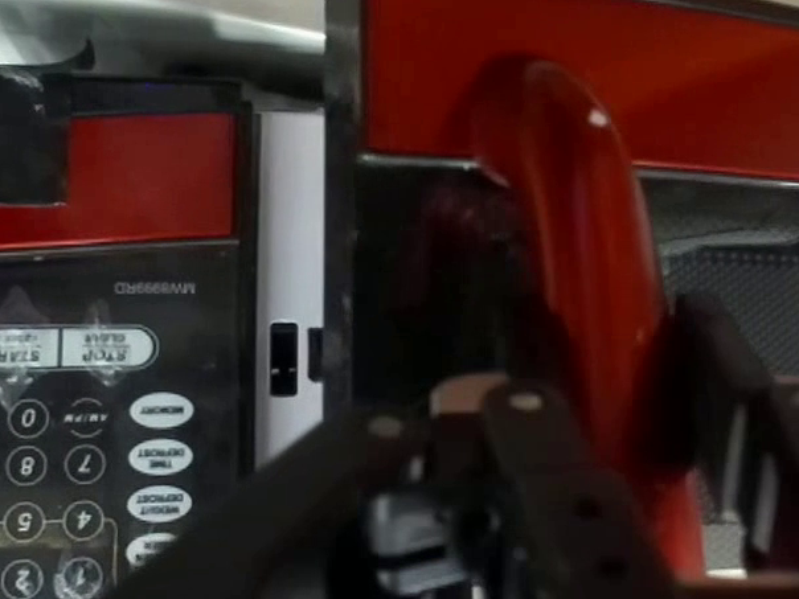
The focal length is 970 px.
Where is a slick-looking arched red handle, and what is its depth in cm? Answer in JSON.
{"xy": [544, 136], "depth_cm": 17.3}
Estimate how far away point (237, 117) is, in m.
0.351
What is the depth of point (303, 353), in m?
0.350
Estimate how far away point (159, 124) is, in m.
0.344
